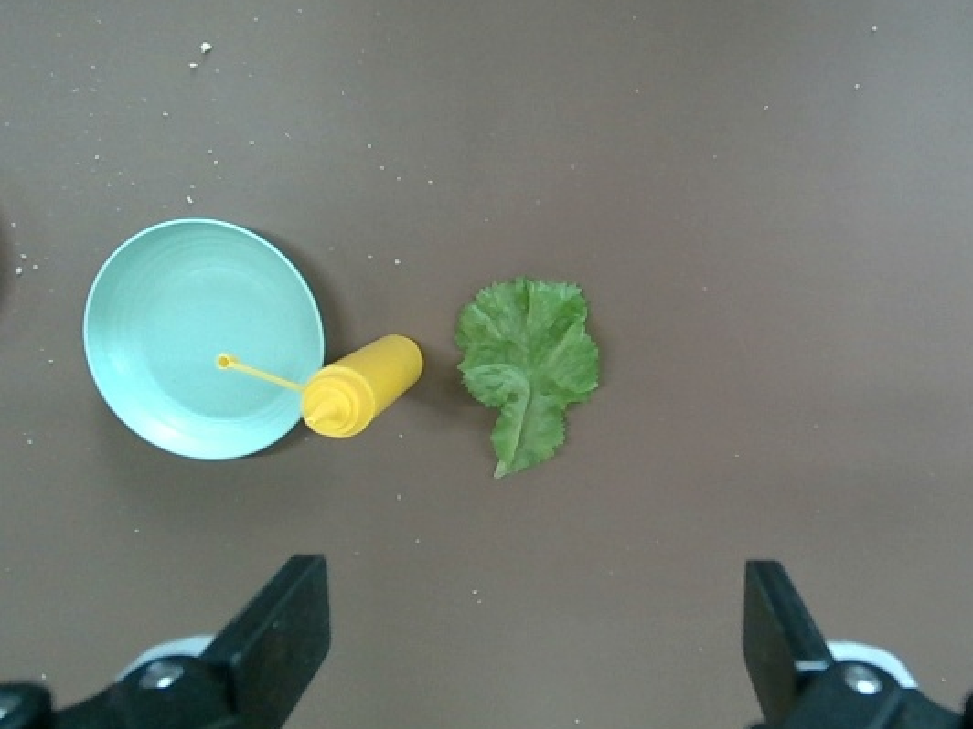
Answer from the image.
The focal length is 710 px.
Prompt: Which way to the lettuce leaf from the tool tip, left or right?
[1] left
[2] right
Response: 1

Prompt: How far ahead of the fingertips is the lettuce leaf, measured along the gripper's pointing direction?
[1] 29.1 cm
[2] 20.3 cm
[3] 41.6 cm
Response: 3

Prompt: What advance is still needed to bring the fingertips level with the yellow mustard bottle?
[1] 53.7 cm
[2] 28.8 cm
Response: 2

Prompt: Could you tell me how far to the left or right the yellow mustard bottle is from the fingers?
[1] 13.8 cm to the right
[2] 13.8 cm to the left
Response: 2

